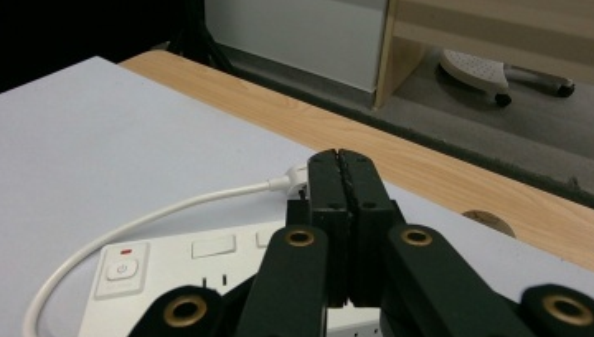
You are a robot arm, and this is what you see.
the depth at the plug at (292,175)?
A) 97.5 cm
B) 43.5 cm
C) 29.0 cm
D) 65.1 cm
C
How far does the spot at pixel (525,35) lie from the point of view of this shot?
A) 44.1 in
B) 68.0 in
A
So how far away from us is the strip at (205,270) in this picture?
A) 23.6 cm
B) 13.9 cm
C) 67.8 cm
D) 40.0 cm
A
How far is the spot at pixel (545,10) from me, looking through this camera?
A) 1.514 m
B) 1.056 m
B
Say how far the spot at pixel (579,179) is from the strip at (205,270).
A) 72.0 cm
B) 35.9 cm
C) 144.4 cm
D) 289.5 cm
C
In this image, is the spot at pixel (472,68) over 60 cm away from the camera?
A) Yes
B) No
A
